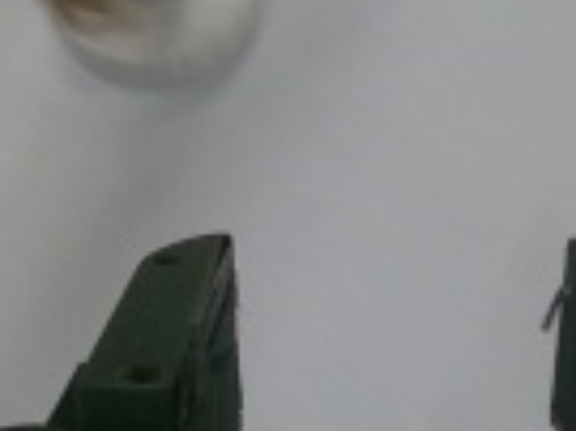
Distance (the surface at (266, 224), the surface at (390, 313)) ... 0.041 m
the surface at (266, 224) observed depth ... 0.253 m
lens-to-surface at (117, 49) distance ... 0.259 m
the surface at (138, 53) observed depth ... 0.258 m
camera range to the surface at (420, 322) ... 0.245 m
